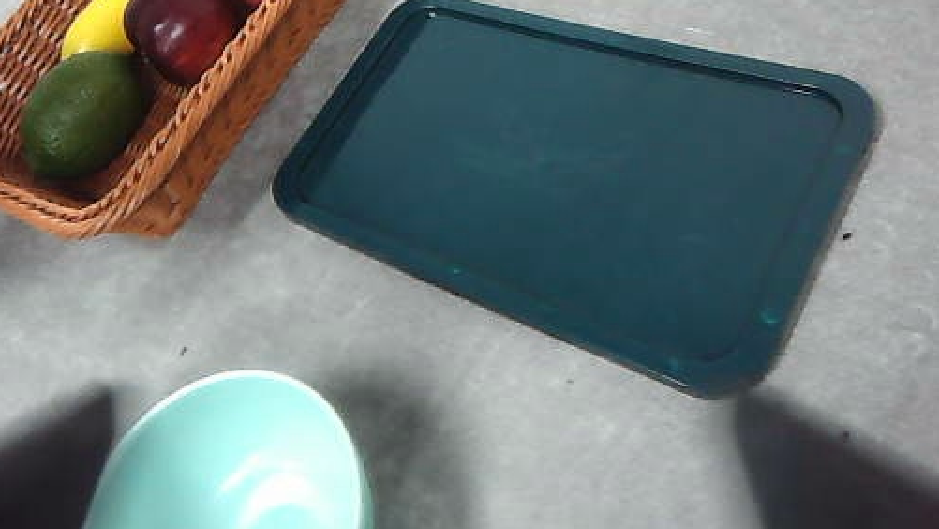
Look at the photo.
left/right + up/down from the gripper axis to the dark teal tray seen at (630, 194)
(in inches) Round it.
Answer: 4 inches to the right, 3 inches down.
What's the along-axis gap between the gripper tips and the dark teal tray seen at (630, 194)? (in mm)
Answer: 260 millimeters.
